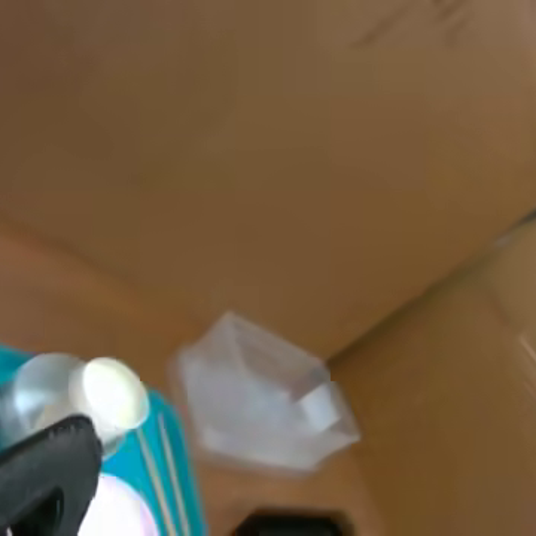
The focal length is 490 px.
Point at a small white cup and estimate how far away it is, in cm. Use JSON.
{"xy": [107, 395], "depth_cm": 45.3}
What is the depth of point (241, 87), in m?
0.612
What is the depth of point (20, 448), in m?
0.075
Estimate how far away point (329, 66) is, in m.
0.635
